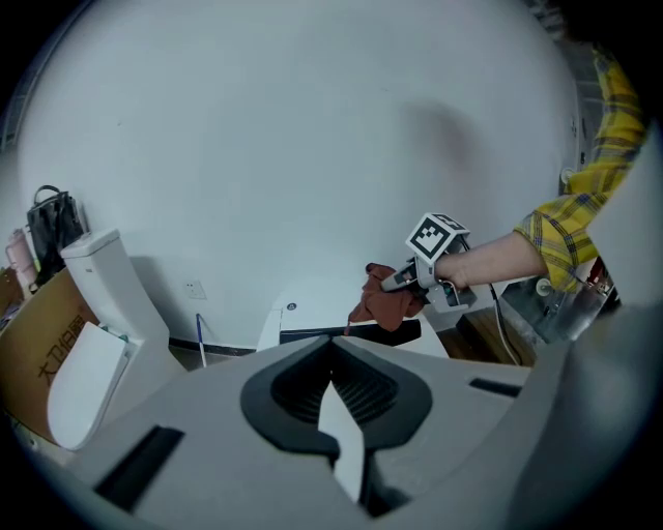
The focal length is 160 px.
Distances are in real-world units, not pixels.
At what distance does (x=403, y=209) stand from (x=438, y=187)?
0.131 meters

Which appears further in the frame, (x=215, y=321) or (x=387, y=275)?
(x=215, y=321)

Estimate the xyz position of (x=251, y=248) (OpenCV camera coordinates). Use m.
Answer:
(-0.222, -0.042, 0.402)

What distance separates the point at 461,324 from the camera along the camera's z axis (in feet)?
2.421

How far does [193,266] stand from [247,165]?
0.356 meters

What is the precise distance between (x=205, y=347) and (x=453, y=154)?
1.257m

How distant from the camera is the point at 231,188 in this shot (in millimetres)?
320

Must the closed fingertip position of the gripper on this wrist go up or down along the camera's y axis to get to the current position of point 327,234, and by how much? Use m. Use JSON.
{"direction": "up", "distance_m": 0.132}

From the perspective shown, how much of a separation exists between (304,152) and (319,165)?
45 millimetres

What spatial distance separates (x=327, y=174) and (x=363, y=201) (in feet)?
0.358

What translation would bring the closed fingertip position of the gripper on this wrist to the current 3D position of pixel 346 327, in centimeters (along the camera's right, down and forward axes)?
(2.0, 6.8, 17.5)

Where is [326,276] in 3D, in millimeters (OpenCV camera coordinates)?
(-15, 37, 445)

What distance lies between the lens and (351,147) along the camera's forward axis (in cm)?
30.9

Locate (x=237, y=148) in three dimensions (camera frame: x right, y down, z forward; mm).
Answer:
(-216, -266, 278)

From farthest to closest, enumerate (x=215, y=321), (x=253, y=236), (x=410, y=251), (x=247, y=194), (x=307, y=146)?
(x=215, y=321) → (x=410, y=251) → (x=253, y=236) → (x=247, y=194) → (x=307, y=146)

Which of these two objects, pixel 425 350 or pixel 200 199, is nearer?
pixel 425 350

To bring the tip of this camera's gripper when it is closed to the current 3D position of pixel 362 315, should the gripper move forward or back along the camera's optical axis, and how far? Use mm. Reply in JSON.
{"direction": "forward", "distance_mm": 197}

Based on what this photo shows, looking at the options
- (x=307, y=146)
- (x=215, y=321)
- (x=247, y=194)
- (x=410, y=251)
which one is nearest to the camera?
(x=307, y=146)

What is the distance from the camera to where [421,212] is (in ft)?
1.323

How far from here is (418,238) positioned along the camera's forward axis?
0.799ft

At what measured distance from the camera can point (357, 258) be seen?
17.82 inches

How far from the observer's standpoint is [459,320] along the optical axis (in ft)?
2.476

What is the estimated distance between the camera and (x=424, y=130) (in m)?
0.292

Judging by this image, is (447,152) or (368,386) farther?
(447,152)

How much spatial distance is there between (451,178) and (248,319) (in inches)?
32.62

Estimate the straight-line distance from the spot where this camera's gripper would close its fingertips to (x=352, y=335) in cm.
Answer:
19.1

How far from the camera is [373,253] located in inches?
17.73
